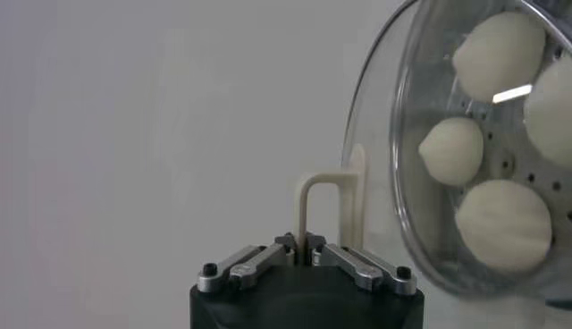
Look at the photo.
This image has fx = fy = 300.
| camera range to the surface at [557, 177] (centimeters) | 23 |
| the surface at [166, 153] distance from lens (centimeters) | 60 |
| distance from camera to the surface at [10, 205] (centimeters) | 60 |
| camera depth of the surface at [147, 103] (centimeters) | 61 |
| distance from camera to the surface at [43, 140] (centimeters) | 61 |
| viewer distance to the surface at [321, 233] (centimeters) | 57 |
